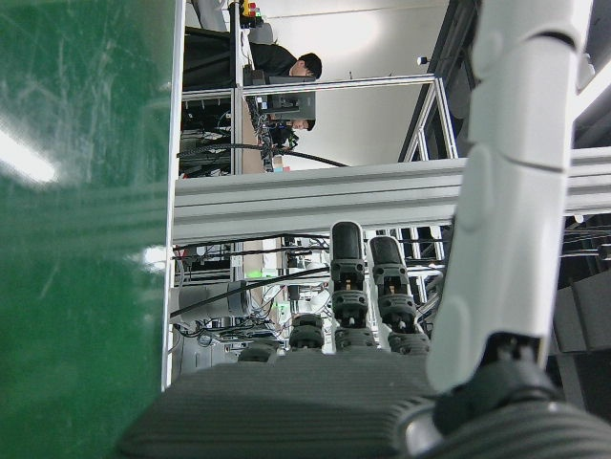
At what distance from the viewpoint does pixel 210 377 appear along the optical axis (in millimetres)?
86

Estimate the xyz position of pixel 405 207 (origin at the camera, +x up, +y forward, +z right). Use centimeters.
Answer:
(2.4, 43.4, 9.6)

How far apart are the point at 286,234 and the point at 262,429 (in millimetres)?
367

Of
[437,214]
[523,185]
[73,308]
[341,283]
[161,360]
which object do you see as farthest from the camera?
[437,214]

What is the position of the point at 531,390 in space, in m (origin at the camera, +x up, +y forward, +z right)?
(-0.022, 0.061, 0.031)

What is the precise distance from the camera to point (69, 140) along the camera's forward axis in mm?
169

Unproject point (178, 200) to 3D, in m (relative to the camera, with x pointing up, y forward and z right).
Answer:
(0.032, 0.440, -0.128)

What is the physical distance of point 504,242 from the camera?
0.066 meters

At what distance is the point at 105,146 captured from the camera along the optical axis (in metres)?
0.202

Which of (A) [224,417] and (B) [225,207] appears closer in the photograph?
(A) [224,417]

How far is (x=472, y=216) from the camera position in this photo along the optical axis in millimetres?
70

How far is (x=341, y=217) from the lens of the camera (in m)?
0.434

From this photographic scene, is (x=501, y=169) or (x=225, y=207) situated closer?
(x=501, y=169)

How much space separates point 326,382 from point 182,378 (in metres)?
0.028

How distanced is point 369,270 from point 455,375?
16.9cm

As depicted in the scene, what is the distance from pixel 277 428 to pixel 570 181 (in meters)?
0.452

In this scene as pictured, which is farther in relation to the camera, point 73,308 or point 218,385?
point 73,308

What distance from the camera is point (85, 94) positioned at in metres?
0.184

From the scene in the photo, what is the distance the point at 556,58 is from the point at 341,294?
163 millimetres

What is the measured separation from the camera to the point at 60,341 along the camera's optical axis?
0.158 metres

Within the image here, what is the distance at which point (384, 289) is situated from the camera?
0.227m

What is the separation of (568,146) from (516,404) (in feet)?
0.126

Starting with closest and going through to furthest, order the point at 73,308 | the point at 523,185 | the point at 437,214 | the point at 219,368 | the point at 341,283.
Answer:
the point at 523,185
the point at 219,368
the point at 73,308
the point at 341,283
the point at 437,214
